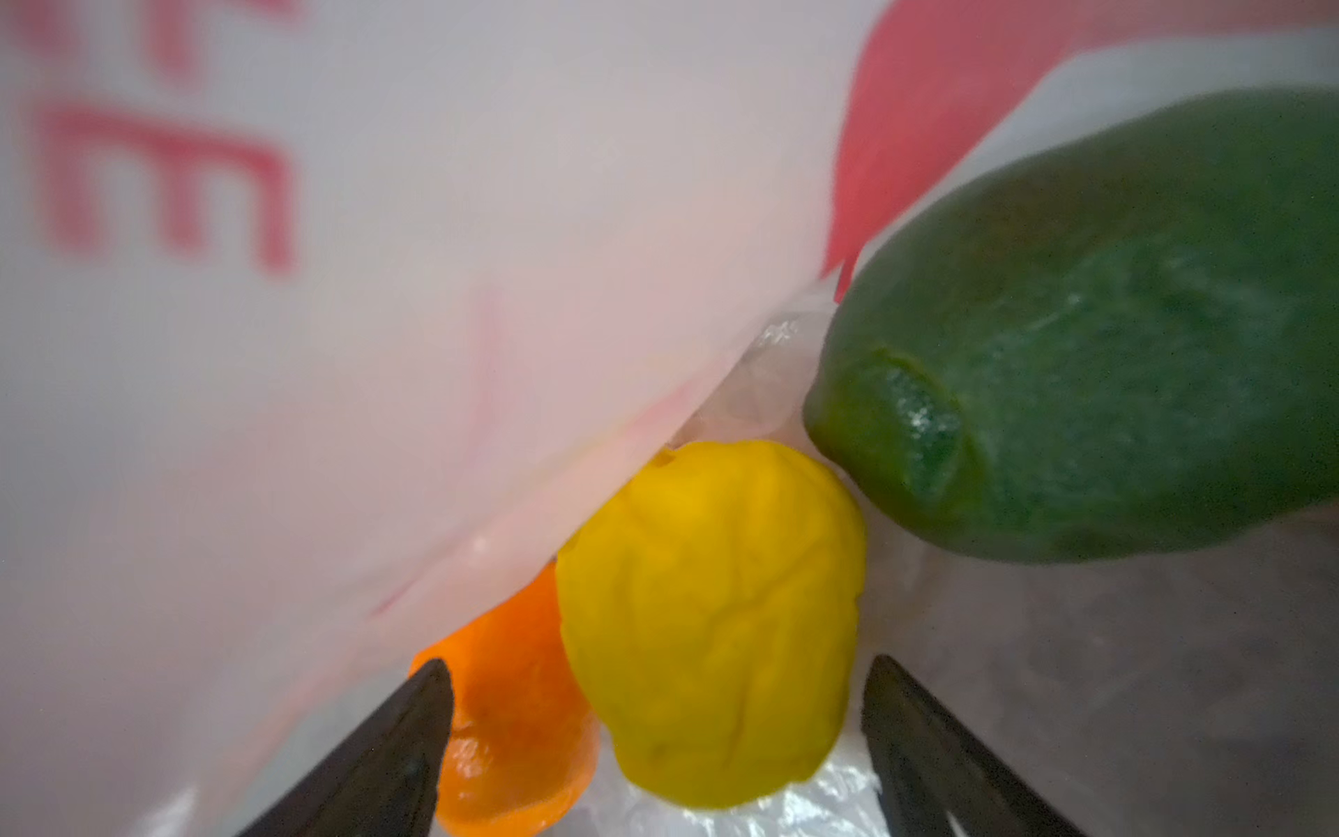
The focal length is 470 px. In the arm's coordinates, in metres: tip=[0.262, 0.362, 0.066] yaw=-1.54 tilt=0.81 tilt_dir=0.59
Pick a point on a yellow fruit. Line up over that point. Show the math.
Yellow fruit: pixel (710, 623)
Where the gripper would land: (654, 681)
Gap right in the picture ≈ 0.015 m
Gap up in the picture ≈ 0.013 m
Picture right, in the arm's axes = (cos(yaw), sin(yaw)) = (cos(-1.54), sin(-1.54)) = (0.031, -1.000)
Picture up, in the arm's axes = (-sin(yaw), cos(yaw)) = (1.000, 0.031)
Move = gap right × picture right + gap up × picture up = 0.015 × (0.031, -1.000) + 0.013 × (1.000, 0.031) = (0.013, -0.015) m
New position = tip + move = (0.262, 0.362) + (0.013, -0.015) = (0.275, 0.347) m
Distance to move = √(0.013² + (-0.015)²) = 0.01985 m
Lined up to begin with (within 0.02 m)? 0.01985 < 0.02, so yes
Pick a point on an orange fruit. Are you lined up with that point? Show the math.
Orange fruit: pixel (508, 717)
Where the gripper would land: (654, 681)
Gap right in the picture ≈ -0.037 m
Gap up in the picture ≈ -0.013 m
Picture right, in the arm's axes = (cos(yaw), sin(yaw)) = (cos(-1.54), sin(-1.54)) = (0.031, -1.000)
Picture up, in the arm's axes = (-sin(yaw), cos(yaw)) = (1.000, 0.031)
Move = gap right × picture right + gap up × picture up = -0.037 × (0.031, -1.000) + (-0.013) × (1.000, 0.031) = (-0.014, 0.037) m
New position = tip + move = (0.262, 0.362) + (-0.014, 0.037) = (0.248, 0.399) m
Distance to move = √((-0.014)² + 0.037²) = 0.040 m
Lined up (within 0.02 m)? 0.040 ≥ 0.02, so no
